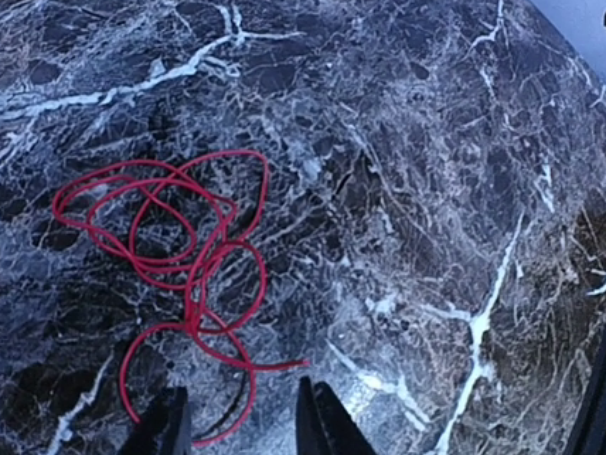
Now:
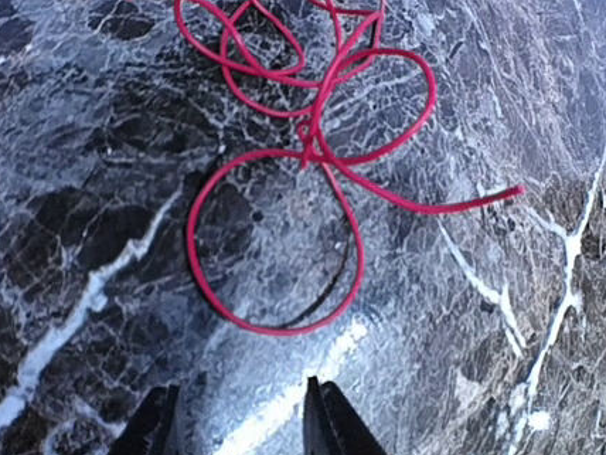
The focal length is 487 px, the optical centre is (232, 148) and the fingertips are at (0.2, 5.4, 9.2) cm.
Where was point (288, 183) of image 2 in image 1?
[191, 337]
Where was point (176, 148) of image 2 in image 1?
[105, 326]
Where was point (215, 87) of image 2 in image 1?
[129, 275]
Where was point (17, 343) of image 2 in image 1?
out of view
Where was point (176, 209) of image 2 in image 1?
[110, 368]
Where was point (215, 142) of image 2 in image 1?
[133, 317]
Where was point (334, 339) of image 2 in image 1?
[240, 442]
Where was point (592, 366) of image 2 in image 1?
[514, 421]
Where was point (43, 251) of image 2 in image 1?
[26, 406]
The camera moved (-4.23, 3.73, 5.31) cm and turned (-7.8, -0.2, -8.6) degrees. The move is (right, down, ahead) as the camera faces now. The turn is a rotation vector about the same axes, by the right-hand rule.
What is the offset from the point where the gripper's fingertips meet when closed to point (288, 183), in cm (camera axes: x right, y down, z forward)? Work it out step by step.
In image 1: (191, 337)
Lens distortion: small
With the camera's turn undone = (191, 337) rotated by (7.8, 0.2, 8.6) degrees = (173, 257)
Parallax in x = 173 - 288 = -115 px
Pixels from centre = 173 - 232 = -59 px
Depth = (focal length * move right - pixels from centre * move ahead) / parallax = (487 * (-4.23) - (-59) * 5.31) / (-115) = (-2060.01 - (-313.29)) / (-115) = -1746.72 / (-115) = 15.2 cm
Right of the camera = (x - centre x) * depth / focal length = (288 - 232) * 15.2 / 487 = 1.7 cm
Down from the camera = (y - centre y) * depth / focal length = (183 - 148) * 15.2 / 487 = 1.1 cm
Offset = (right, down, depth) - fingertips = (1.7, 1.1, 15.2) - (0.2, 5.4, 9.2) = (1.5, -4.3, 6.0) cm
Would closing now pinch that exact spot? no
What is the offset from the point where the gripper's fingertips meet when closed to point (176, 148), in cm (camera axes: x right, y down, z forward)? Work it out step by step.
In image 1: (105, 326)
Lens distortion: too large to triangulate
Depth by eye ≈ 13.5 cm
Right of the camera = (x - centre x) * depth / focal length = (176 - 232) * 13.5 / 487 = -1.6 cm
Down from the camera = (y - centre y) * depth / focal length = (148 - 148) * 13.5 / 487 = 0.0 cm
Offset = (right, down, depth) - fingertips = (-1.6, 0.0, 13.5) - (0.2, 5.4, 9.2) = (-1.8, -5.4, 4.3) cm
Would closing now pinch that exact spot? no
